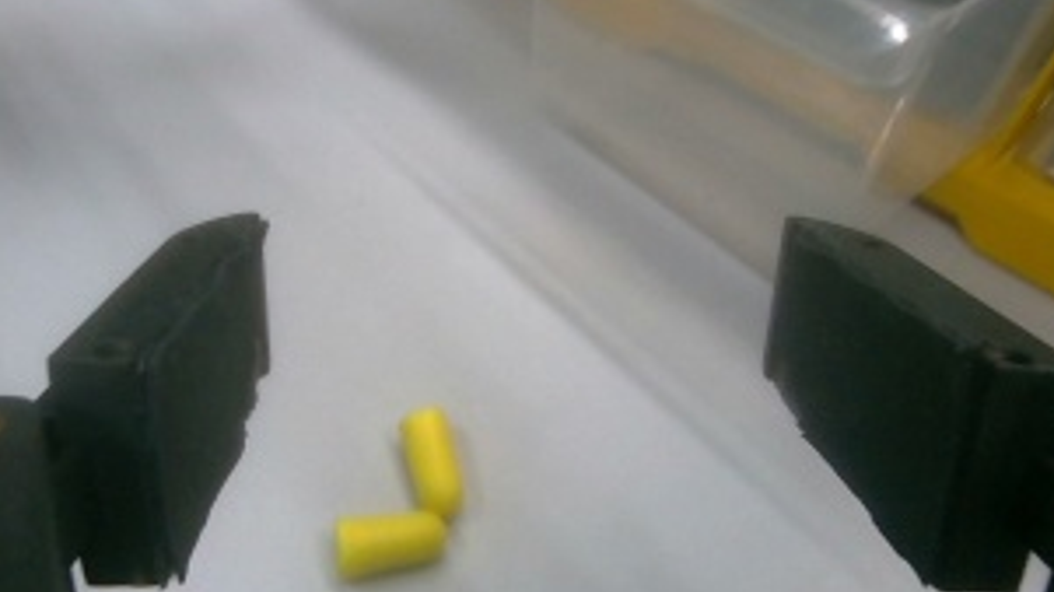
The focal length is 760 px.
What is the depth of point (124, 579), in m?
0.069
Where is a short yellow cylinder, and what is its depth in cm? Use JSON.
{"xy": [428, 450], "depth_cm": 17.9}
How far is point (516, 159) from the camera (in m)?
0.272
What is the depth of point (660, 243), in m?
0.242
